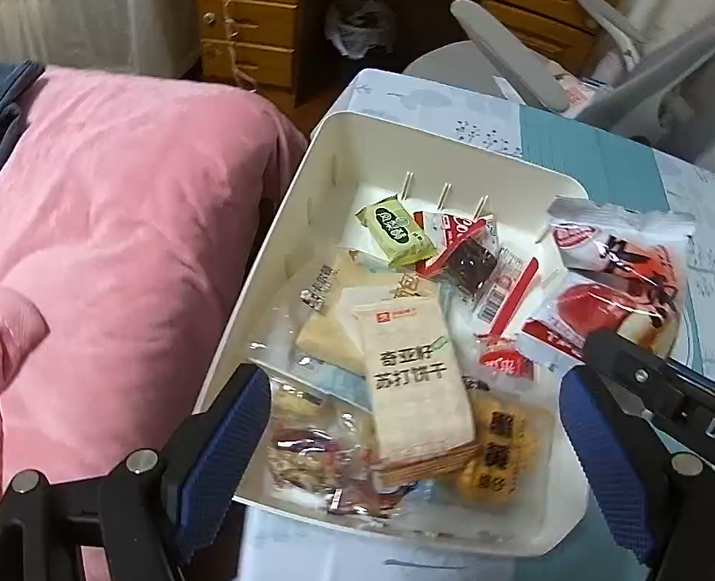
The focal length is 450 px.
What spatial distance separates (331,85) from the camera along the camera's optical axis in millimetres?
1486

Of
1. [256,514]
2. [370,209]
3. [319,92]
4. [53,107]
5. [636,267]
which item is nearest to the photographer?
[636,267]

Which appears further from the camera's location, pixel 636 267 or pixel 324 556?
pixel 324 556

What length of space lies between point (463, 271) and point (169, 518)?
0.341m

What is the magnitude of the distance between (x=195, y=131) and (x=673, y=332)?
0.645 meters

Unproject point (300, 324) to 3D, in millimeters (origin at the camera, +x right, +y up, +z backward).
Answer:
(-41, -24, -318)

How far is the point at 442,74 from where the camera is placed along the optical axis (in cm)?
87.5

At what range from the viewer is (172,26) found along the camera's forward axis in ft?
3.765

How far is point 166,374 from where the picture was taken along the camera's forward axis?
0.507 m

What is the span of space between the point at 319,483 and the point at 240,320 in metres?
0.120

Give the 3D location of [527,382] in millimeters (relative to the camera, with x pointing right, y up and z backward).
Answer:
(124, -70, -314)

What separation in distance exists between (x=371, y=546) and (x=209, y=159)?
0.528 m

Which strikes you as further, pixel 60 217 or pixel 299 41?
pixel 299 41

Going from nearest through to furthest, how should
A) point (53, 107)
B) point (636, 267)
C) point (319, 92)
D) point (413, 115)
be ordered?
point (636, 267), point (413, 115), point (53, 107), point (319, 92)

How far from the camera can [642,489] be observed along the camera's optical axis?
0.216 ft

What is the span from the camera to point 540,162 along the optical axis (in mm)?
499

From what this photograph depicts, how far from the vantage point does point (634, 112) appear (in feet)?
1.857

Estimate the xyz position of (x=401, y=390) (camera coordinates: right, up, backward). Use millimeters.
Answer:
(27, -63, -279)

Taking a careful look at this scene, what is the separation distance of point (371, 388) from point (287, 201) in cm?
14.7

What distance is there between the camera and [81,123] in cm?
61.5

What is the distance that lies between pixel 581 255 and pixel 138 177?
0.581 metres

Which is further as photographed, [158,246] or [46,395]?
[158,246]

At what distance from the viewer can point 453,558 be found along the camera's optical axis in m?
0.293
